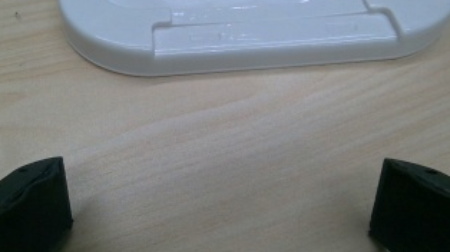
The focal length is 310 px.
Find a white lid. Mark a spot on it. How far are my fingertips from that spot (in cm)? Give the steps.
Where the fingertips would meet: at (221, 172), depth ≈ 11.2 cm
White lid: at (152, 29), depth ≈ 11.7 cm
Ahead = object depth − fingertip depth = 11.7 − 11.2 = 0.5 cm
Right of the fingertips ≈ -2.6 cm
Down from the fingertips ≈ -5.4 cm
Total distance = √(ahead² + right² + down²) = √(0.5² + (-2.6)² + (-5.4)²) = 6.0 cm
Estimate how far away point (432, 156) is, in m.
0.107
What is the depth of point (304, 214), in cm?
9.8
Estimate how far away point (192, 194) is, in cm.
10.1
